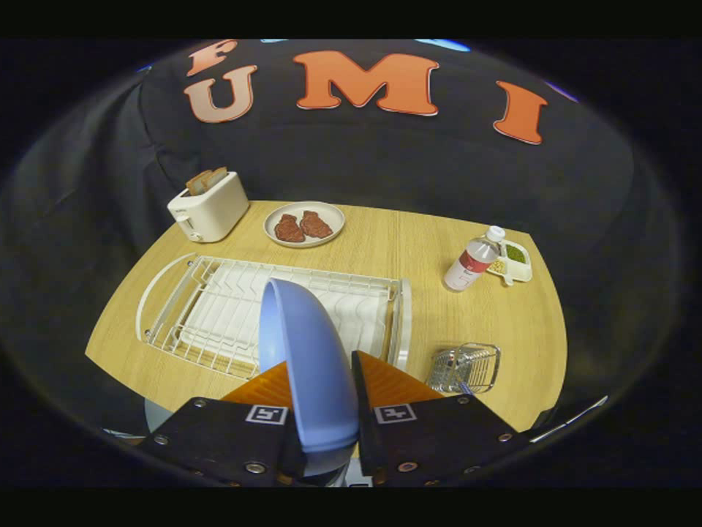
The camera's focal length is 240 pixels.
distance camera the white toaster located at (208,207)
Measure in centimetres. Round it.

~45 cm

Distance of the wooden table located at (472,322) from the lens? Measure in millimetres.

~413 mm

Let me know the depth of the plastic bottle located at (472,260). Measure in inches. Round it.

~14 in

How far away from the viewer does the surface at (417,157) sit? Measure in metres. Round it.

~0.57 m

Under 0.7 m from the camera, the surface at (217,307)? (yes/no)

yes

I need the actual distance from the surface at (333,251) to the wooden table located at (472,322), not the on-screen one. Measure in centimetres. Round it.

~34 cm

